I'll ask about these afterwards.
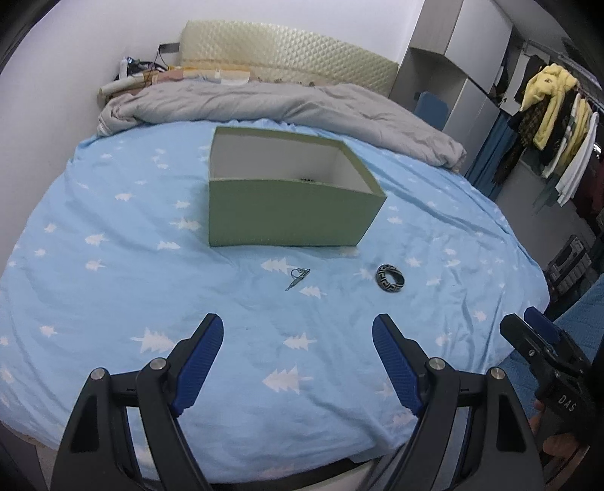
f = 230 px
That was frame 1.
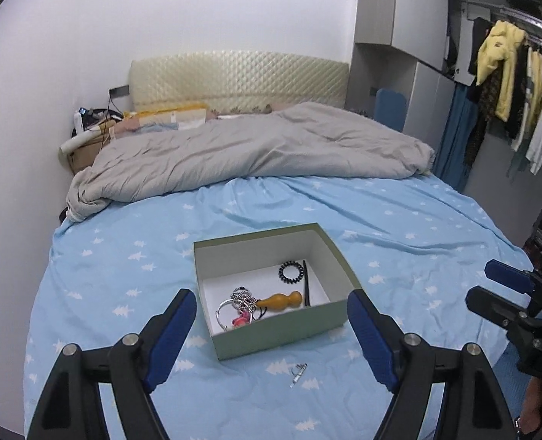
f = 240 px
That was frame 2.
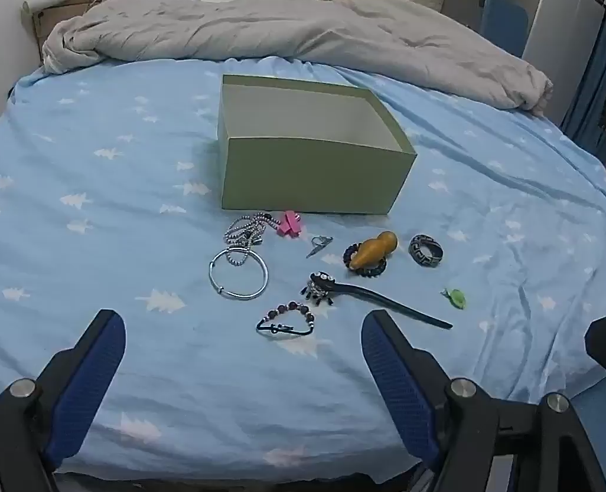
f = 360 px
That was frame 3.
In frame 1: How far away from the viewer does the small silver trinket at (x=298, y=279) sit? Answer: I'd estimate 31 cm.
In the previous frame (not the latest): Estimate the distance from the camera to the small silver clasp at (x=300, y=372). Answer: That's 32 cm.
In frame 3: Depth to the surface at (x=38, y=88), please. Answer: Maybe 59 cm.
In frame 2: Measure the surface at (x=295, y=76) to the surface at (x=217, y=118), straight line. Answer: Just about 79 cm.
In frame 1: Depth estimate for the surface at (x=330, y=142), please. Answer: 41 cm from the camera.
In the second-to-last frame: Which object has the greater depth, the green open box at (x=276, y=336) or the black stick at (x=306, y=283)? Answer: Farther: the black stick
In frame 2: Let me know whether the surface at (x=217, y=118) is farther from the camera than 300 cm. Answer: nope
